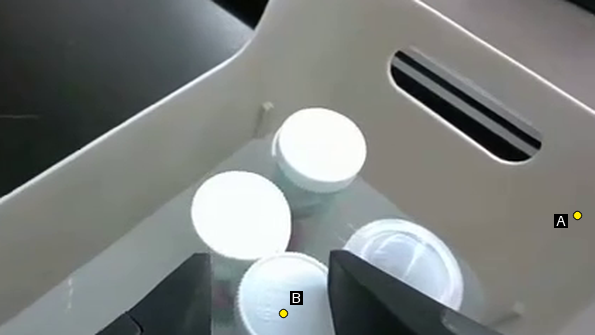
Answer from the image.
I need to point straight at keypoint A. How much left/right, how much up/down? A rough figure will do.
right by 0.09 m, up by 0.00 m
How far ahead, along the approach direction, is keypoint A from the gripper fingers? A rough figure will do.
0.03 m
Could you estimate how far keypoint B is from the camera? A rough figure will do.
0.11 m
